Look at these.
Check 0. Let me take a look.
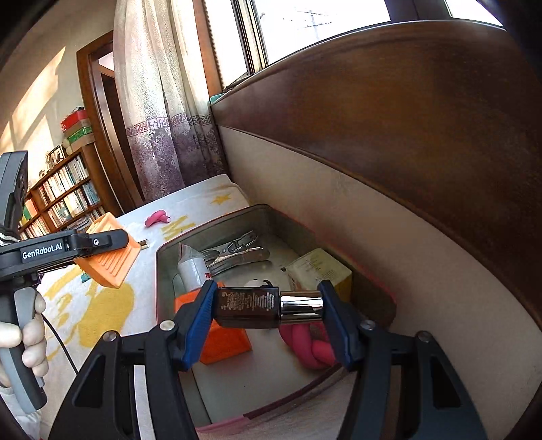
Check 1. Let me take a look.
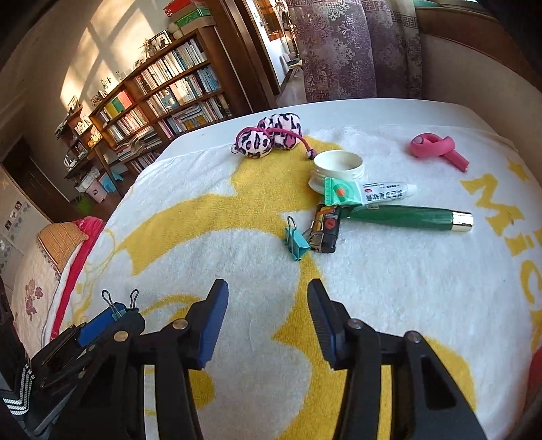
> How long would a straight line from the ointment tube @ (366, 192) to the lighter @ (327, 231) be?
55 mm or so.
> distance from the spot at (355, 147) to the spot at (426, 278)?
Roughly 183 mm.
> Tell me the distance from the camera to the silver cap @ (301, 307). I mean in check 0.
That's 100 mm.
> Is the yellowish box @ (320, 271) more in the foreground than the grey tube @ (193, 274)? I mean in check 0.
Yes
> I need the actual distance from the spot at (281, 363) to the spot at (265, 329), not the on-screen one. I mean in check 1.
Estimated: 29 mm.
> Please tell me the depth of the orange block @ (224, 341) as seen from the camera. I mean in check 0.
Approximately 157 mm.
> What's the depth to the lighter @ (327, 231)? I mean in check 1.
About 163 mm.
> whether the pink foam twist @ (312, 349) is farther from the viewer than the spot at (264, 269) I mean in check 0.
No
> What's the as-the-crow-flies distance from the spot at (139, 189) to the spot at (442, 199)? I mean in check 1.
I'd say 499 mm.
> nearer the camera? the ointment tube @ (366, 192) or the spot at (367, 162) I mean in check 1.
The ointment tube @ (366, 192), I think.
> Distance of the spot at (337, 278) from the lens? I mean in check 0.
I'd estimate 172 mm.
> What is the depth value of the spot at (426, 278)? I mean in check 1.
It's about 117 mm away.
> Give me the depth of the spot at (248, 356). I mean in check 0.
Maybe 172 mm.
